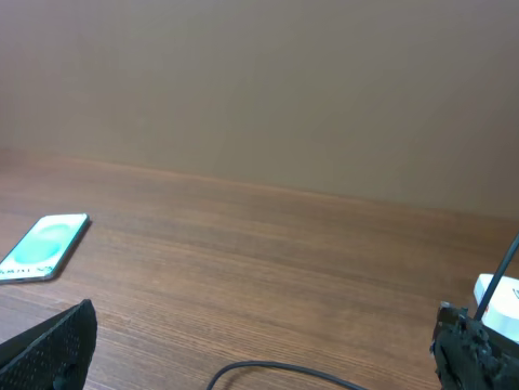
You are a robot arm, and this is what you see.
Is the phone at <35, 260> closest to the right or left edge of the photo?
left

If I tell the robot to shift its gripper rightward in the camera frame, will that help it reach the phone at <35, 260>?
no

